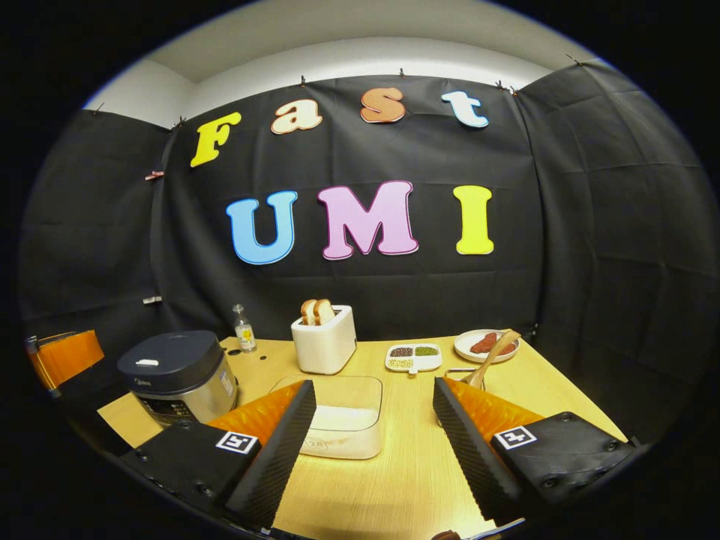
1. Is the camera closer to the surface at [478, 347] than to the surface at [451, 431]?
No.
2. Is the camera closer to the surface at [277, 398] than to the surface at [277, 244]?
Yes.
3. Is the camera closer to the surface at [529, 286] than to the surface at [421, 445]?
No.
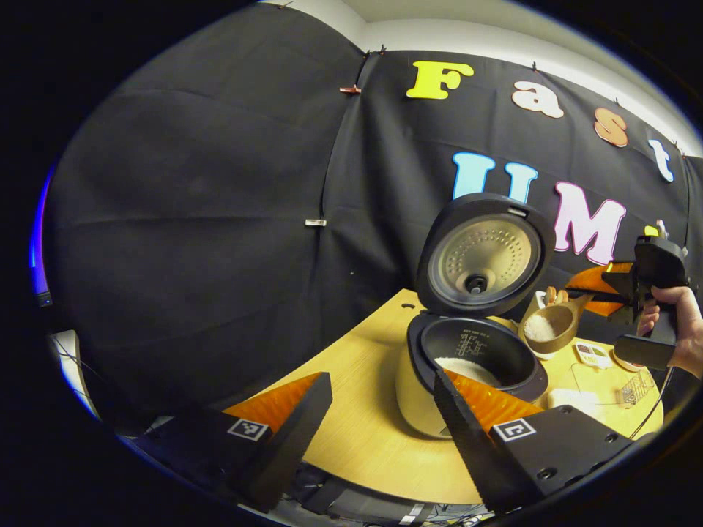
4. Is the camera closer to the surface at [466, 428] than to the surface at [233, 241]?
Yes.
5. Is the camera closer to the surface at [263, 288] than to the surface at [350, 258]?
Yes.
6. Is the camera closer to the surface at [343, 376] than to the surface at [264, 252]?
Yes.
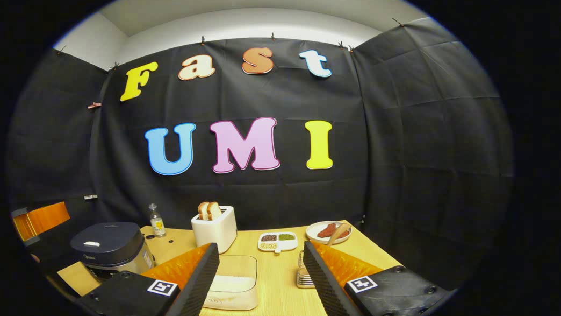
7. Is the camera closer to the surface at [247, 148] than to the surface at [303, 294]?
No.
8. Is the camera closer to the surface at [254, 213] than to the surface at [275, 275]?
No.
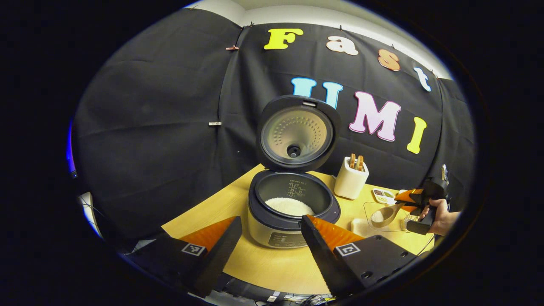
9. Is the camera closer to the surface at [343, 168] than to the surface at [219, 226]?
No.
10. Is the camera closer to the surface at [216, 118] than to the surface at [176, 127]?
No.
